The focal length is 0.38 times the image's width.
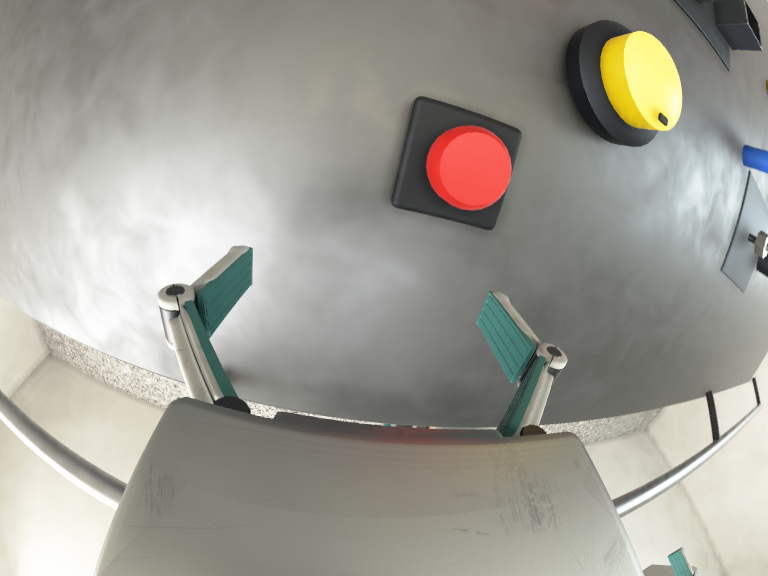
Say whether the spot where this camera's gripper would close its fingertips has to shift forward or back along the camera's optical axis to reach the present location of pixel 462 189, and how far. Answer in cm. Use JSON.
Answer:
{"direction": "back", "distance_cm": 2.7}

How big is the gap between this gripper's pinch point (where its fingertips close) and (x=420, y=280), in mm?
65

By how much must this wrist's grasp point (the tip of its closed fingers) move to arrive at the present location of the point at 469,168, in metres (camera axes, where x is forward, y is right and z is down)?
(-0.032, 0.052, -0.062)

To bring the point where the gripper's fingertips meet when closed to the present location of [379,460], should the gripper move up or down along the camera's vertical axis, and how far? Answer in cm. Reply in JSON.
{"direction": "down", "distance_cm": 3.1}

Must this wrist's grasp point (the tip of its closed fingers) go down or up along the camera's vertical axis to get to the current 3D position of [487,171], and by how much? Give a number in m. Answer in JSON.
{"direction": "up", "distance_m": 0.061}

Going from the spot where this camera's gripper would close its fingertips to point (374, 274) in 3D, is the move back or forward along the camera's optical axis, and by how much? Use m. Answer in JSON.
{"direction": "forward", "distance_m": 0.050}

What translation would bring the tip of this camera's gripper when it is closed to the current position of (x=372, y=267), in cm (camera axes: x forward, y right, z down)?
(4.8, -0.1, -1.5)

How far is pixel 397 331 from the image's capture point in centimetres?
24.8

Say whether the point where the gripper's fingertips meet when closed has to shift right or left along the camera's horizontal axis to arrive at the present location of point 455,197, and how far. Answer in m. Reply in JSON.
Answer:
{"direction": "right", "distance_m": 0.045}

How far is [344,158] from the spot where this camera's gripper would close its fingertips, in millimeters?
89

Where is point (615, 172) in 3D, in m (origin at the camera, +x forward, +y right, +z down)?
(0.186, 0.203, -0.101)

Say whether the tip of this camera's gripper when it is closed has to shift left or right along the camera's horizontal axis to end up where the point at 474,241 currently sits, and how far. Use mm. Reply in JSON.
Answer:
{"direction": "right", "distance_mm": 76}

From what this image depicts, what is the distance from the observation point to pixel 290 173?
18.5 cm

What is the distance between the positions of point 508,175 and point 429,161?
0.044 meters

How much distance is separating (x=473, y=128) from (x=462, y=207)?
0.044m

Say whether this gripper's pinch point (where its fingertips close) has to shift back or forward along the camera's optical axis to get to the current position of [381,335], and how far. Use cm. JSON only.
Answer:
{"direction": "forward", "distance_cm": 7.7}

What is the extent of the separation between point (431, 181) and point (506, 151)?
46 mm

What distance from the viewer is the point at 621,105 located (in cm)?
12.7

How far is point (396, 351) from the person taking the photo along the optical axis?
0.258 meters

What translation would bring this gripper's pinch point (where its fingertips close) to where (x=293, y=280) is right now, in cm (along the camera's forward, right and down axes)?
(5.0, -6.4, -0.5)
